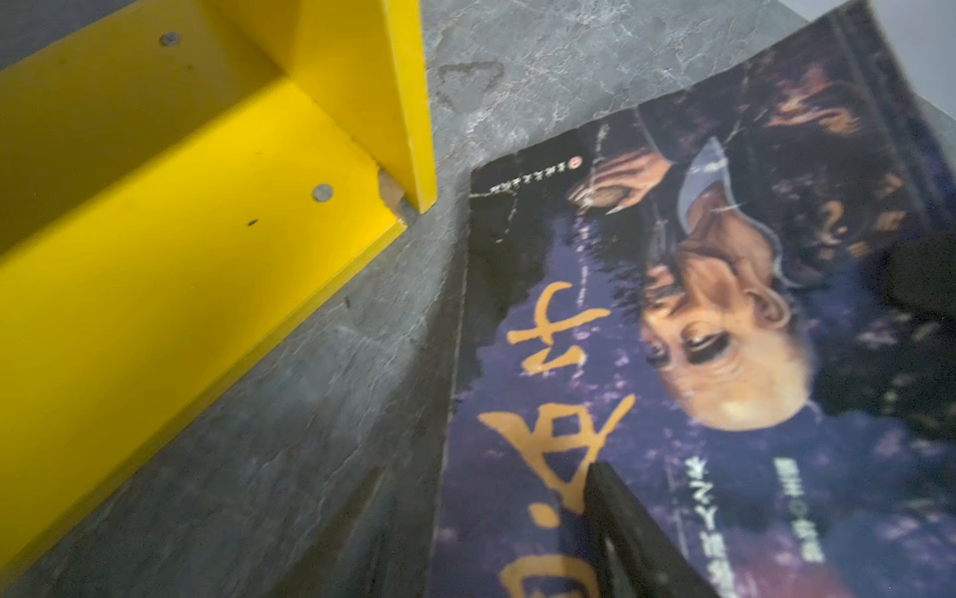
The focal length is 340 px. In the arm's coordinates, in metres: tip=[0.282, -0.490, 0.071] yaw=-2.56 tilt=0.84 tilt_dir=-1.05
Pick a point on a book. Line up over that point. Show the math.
Book: at (688, 341)
Spot straight below the gripper: (479, 484)
Error right in the image ~ 0.067 m
Error up in the image ~ 0.038 m
Image right, in the arm's axes = (cos(yaw), sin(yaw)) = (cos(-2.56), sin(-2.56)) = (-0.836, -0.549)
Image up, in the arm's axes = (-sin(yaw), cos(yaw)) = (0.549, -0.836)
Move = error right * image right + error up * image up = 0.067 * (-0.836, -0.549) + 0.038 * (0.549, -0.836) = (-0.035, -0.069) m
New position = tip + move = (0.282, -0.490) + (-0.035, -0.069) = (0.247, -0.559) m
Distance to move = sqrt((-0.035)**2 + (-0.069)**2) = 0.077 m
Lined up already (within 0.02 m)? 0.077 >= 0.02, so no
